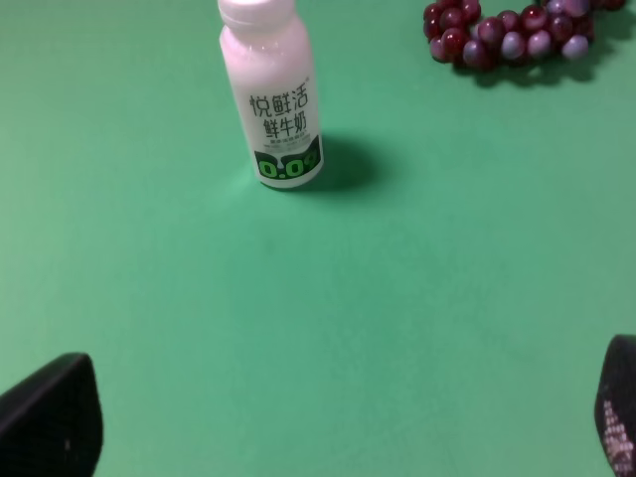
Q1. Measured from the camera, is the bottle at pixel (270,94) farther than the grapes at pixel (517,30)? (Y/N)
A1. N

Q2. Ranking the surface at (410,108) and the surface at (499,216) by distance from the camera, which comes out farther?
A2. surface at (410,108)

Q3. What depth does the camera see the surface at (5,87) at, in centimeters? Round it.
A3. 48

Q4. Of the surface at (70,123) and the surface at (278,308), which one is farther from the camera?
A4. surface at (70,123)

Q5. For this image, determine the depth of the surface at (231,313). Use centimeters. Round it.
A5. 35

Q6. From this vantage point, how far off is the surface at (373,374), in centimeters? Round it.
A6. 32

